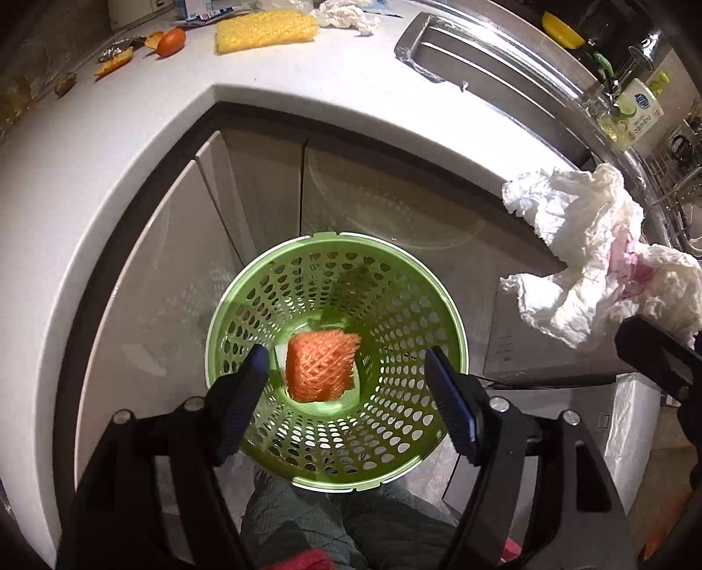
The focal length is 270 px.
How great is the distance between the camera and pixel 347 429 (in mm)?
374

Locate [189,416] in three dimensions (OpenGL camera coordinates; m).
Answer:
(-0.047, -0.040, -0.065)

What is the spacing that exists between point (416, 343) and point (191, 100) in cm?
36.5

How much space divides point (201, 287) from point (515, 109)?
2.274 ft

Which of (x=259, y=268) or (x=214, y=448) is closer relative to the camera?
(x=214, y=448)

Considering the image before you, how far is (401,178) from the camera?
193mm

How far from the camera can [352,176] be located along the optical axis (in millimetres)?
211

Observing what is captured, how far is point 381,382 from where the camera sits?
45.8cm

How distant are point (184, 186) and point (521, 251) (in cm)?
30.1

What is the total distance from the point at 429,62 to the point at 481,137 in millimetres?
448

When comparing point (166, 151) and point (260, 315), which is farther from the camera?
point (260, 315)

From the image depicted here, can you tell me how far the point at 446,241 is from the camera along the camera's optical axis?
25.4 centimetres

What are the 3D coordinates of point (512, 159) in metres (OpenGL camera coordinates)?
(0.121, 0.092, -0.153)

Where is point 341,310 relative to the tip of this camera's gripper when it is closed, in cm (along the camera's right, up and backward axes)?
(-0.8, -1.0, -35.3)

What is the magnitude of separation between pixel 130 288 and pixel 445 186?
244mm

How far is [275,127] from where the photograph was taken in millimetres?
178

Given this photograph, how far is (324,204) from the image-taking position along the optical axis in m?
0.264

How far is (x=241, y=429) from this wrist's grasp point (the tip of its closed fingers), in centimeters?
6.5

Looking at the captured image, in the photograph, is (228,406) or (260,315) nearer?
(228,406)

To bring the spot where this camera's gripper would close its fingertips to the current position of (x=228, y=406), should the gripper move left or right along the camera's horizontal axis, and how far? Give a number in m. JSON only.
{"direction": "left", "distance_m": 0.036}

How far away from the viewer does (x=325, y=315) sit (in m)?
0.495

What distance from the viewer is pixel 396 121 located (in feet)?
0.462

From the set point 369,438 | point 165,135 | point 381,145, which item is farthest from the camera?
point 369,438

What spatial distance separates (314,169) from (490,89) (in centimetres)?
51.0

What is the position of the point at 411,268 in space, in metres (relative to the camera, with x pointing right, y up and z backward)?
(0.072, 0.018, -0.289)

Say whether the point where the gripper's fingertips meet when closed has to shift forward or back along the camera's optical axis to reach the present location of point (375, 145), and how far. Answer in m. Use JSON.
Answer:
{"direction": "forward", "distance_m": 0.039}

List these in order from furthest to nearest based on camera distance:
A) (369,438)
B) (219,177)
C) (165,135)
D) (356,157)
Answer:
(369,438) > (219,177) > (356,157) > (165,135)
